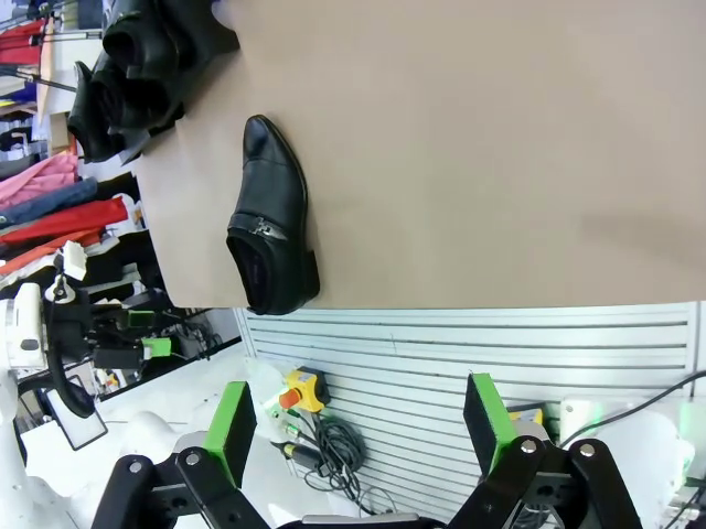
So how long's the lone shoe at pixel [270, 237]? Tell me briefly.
It's 27.0 cm long.
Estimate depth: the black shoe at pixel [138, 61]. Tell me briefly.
Estimated at 46.7 cm.
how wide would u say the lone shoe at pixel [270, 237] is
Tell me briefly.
Something like 10.3 cm.
